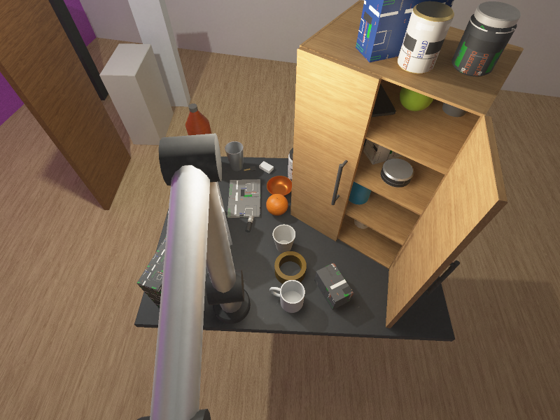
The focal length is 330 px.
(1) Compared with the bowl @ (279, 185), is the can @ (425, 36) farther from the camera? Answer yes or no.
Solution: no
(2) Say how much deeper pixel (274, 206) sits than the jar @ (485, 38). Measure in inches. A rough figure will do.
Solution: 24
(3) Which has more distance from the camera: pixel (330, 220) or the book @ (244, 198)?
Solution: book @ (244, 198)
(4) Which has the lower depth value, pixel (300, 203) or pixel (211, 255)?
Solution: pixel (211, 255)
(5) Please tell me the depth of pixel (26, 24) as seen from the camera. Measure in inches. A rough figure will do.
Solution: 63
